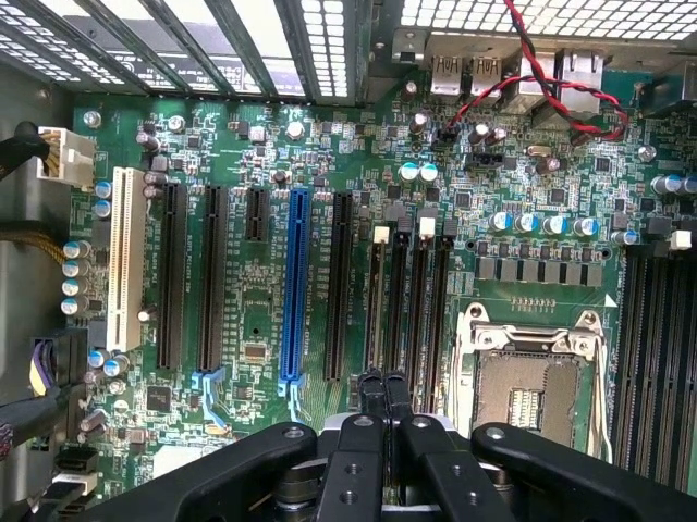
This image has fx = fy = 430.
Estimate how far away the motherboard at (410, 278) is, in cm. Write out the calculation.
Real size ≈ 27.2 cm
Opposite edges: (68, 298), (625, 266)
Size in pixels = √((625 - 68)² + (298 - 266)²) = 558 px
Depth = focal length × real size / size in pixels = 430 × 27.2 / 558 = 21.0 cm
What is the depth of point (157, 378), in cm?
21.4
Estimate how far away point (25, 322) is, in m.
0.196
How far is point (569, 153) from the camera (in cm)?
20.6
